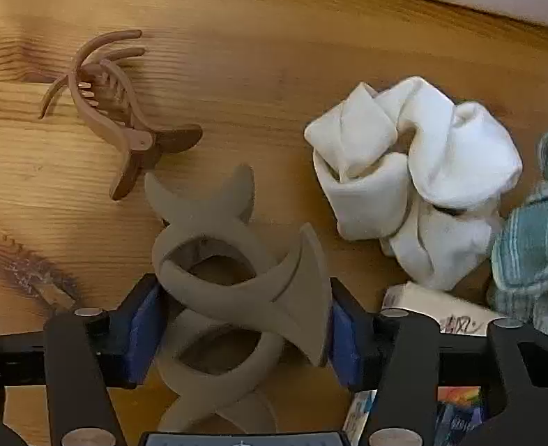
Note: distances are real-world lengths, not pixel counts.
[INFO] spatial distance pixel (x=268, y=122) to pixel (x=55, y=138): 8 centimetres
[INFO] pixel (x=473, y=366) ↔ pixel (x=392, y=414) distance: 3 centimetres
[INFO] depth reading for pixel (x=268, y=122): 19 centimetres
[INFO] depth at pixel (x=55, y=138): 17 centimetres
[INFO] camera range to pixel (x=220, y=149): 18 centimetres
[INFO] measured depth of pixel (x=370, y=8): 21 centimetres
[INFO] distance pixel (x=220, y=149) to pixel (x=74, y=205): 5 centimetres
